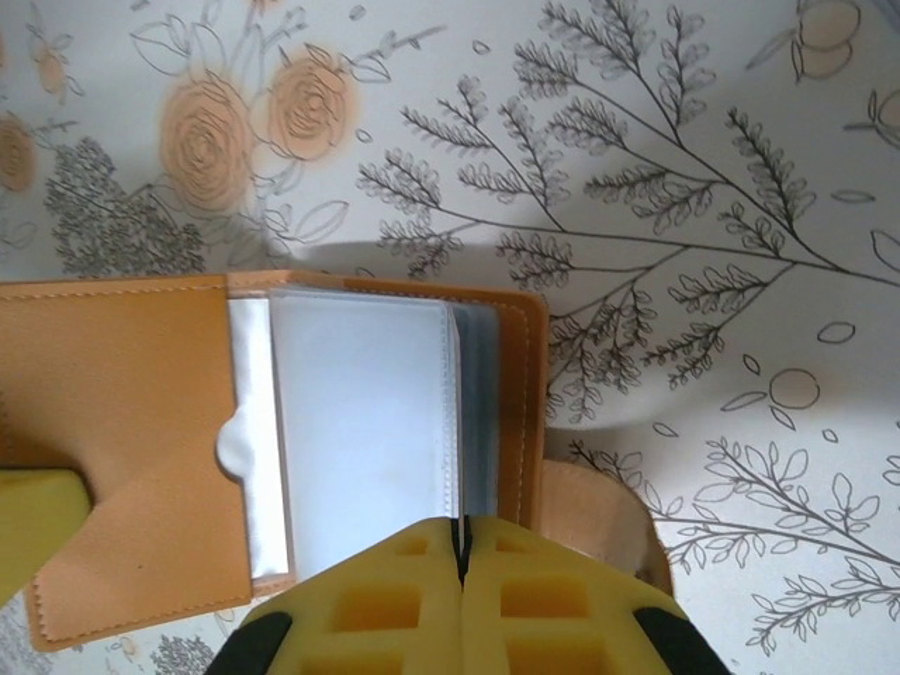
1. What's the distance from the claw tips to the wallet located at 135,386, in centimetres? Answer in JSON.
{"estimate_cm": 10.5}
